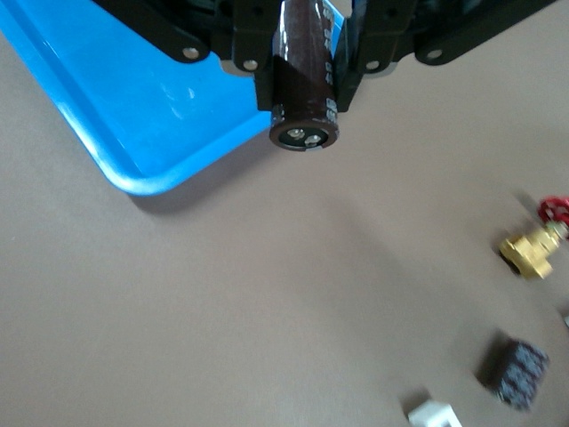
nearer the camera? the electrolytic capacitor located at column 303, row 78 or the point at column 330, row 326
The electrolytic capacitor located at column 303, row 78.
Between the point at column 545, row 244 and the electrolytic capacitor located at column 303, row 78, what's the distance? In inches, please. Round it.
Roughly 11 in.
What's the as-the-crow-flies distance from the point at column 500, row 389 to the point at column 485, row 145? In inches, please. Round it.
Roughly 9 in.
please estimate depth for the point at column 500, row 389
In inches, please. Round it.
Roughly 10 in.
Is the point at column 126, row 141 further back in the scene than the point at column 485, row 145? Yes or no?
No.
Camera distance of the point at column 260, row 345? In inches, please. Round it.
Roughly 11 in.
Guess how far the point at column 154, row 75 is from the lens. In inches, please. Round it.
Roughly 13 in.
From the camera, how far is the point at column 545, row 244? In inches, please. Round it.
Roughly 12 in.
